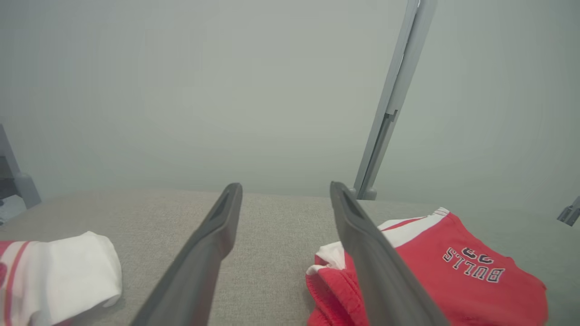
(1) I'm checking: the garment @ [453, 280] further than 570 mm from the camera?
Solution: no
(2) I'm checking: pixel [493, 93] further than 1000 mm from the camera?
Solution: no
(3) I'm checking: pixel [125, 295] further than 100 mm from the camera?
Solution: yes
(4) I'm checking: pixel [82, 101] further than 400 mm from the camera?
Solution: yes
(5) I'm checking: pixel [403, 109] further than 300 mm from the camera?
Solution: yes
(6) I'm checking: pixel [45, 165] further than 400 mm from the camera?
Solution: yes
